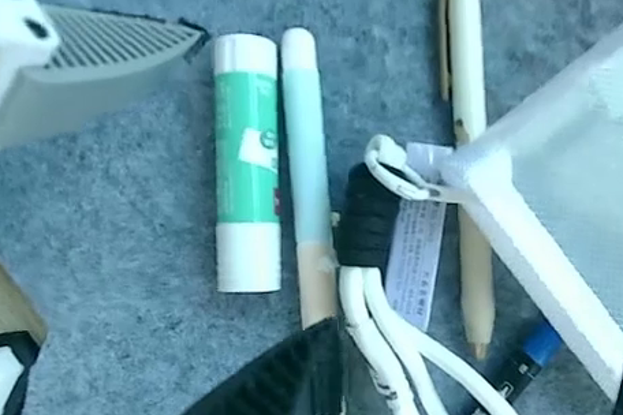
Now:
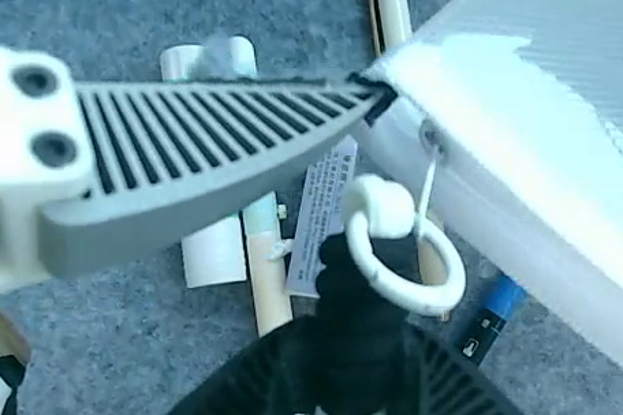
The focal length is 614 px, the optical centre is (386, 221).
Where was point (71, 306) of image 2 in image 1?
[93, 290]
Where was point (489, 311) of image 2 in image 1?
[527, 356]
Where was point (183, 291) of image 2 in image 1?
[212, 291]
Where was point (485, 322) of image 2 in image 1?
[522, 368]
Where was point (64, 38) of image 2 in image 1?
[114, 8]
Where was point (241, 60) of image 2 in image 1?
[298, 56]
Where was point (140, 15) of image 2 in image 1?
out of view
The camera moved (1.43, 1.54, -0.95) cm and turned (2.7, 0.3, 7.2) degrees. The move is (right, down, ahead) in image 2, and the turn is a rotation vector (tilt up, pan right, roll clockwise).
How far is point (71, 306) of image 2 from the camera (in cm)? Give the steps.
In image 1: (93, 290)
Lens distortion: small
Without the rotation = (93, 290) rotated by (-2.7, -0.3, -7.2) degrees = (100, 356)
Parallax in y = 356 - 306 = 50 px
Pixels from centre = 356 - 221 = 135 px
Depth = (focal length * move down - pixels from centre * move ahead) / parallax = (614 * 1.54 - 135 * (-0.95)) / 50 = (945.56 - (-128.25)) / 50 = 1073.81 / 50 = 21.5 cm
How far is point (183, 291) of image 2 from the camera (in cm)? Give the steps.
In image 1: (212, 291)
Lens distortion: small
Without the rotation = (212, 291) rotated by (-2.7, -0.3, -7.2) degrees = (219, 342)
Parallax in y = 342 - 291 = 51 px
Pixels from centre = 342 - 221 = 121 px
Depth = (focal length * move down - pixels from centre * move ahead) / parallax = (614 * 1.54 - 121 * (-0.95)) / 51 = (945.56 - (-114.95)) / 51 = 1060.51 / 51 = 20.8 cm
